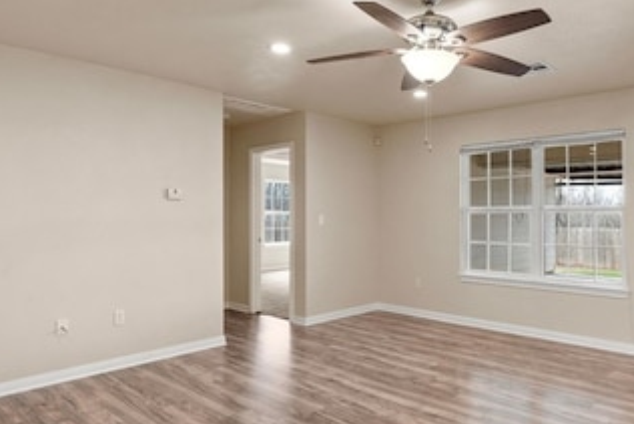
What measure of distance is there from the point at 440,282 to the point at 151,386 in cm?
334

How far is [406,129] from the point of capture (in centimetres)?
640

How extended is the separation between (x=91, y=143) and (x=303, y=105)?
7.02 feet

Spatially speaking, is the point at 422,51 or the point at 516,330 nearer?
the point at 422,51

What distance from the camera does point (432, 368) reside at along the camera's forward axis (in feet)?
13.6

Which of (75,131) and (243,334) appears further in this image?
(243,334)

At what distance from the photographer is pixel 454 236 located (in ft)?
19.1

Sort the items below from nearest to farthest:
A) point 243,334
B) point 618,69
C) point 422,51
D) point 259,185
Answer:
point 422,51, point 618,69, point 243,334, point 259,185

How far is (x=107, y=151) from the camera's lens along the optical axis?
15.2 ft

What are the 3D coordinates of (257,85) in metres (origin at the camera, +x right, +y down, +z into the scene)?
(-0.47, -1.16, 4.95)

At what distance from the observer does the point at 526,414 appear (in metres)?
3.04

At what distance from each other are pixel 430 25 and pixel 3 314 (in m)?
3.62

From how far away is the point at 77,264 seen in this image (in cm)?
447

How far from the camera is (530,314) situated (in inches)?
198

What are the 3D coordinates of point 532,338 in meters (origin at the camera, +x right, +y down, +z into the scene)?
(2.30, 1.33, 4.92)

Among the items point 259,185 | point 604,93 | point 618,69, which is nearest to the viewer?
point 618,69

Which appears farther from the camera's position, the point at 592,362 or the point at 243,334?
the point at 243,334

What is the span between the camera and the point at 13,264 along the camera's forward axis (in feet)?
13.7

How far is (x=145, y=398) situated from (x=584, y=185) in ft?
14.3

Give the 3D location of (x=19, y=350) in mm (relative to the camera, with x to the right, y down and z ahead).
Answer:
(-2109, 1036, 4189)

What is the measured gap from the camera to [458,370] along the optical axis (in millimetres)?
4034

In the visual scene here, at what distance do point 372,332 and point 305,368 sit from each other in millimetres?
1334

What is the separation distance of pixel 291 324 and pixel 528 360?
2865mm
